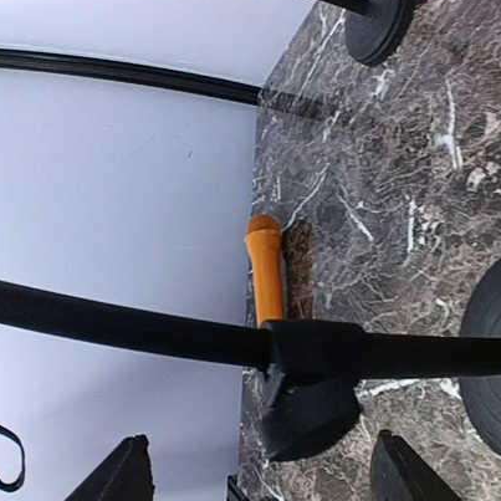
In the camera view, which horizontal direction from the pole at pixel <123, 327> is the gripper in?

Right

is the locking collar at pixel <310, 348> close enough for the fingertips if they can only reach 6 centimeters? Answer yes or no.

Yes

